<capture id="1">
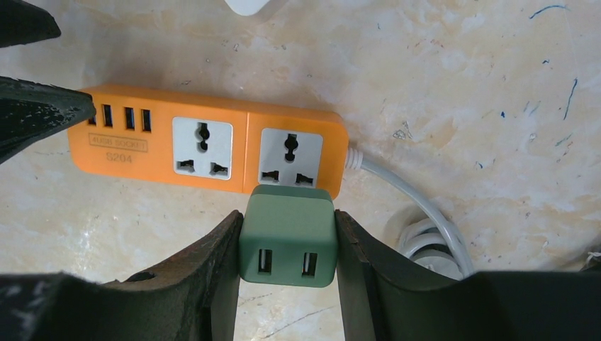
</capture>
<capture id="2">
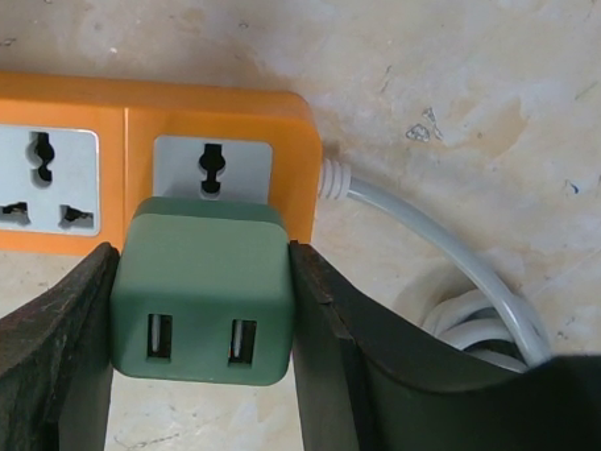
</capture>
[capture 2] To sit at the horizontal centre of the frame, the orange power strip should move right.
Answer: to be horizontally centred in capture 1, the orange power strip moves right.
